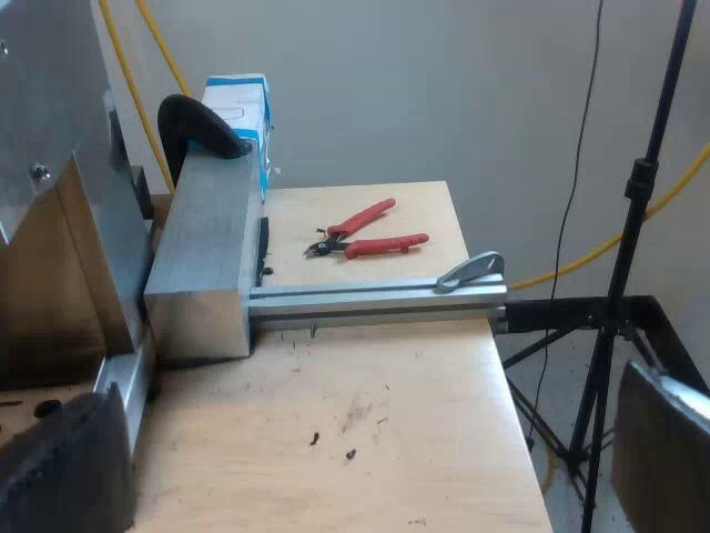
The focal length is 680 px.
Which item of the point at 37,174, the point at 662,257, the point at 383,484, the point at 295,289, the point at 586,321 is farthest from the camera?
the point at 662,257

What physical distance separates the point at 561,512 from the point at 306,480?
36.17 inches

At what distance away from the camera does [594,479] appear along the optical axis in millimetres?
1132

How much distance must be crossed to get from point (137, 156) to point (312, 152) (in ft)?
1.10

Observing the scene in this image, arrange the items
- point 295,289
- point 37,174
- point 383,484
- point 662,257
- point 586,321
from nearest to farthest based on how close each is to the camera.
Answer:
1. point 37,174
2. point 383,484
3. point 295,289
4. point 586,321
5. point 662,257

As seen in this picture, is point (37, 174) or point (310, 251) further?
point (310, 251)

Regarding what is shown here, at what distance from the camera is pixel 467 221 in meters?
1.46

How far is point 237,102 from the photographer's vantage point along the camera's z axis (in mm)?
871

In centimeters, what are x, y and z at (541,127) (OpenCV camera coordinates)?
(34.5, -29.5, 132.6)

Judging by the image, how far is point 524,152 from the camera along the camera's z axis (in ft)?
4.46

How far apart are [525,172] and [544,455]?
1.889 feet

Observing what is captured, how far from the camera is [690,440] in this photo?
3.55 inches

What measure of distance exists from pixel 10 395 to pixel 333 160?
937 millimetres

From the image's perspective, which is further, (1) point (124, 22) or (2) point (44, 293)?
(1) point (124, 22)

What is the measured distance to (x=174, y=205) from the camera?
67.2cm

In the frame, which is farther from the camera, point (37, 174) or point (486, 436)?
point (486, 436)

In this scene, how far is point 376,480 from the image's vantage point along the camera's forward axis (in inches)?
19.56

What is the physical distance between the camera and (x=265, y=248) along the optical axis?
73.5 cm

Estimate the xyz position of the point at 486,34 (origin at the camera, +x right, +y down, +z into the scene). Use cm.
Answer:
(21.6, -43.1, 120.8)

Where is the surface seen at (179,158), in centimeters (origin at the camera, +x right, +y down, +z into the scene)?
(-22.2, -14.4, 81.4)

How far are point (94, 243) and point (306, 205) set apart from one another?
0.35 meters

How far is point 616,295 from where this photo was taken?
1.08m

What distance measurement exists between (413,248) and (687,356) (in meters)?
1.08
